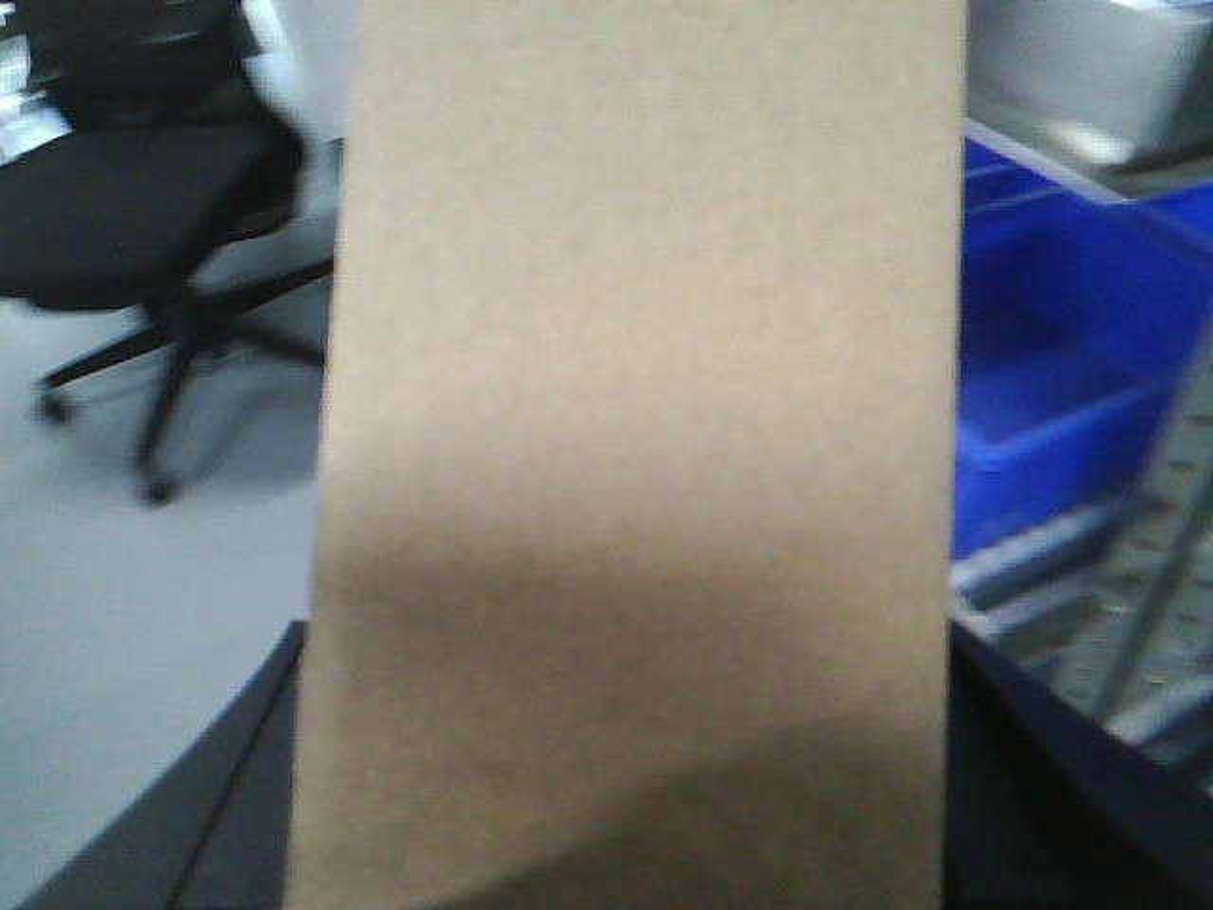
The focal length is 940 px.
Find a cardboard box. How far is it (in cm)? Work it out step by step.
Location: (635, 380)
Endpoints: (321, 446), (952, 464)
Apparent size = √((952 - 321)² + (464 - 446)²) = 631 px
True size ≈ 5.2 cm
Depth = focal length · true size / apparent size = 940 · 5.2 / 631 = 7.7 cm
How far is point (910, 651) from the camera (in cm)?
7.9
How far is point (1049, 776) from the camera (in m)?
0.075
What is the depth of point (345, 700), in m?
0.077
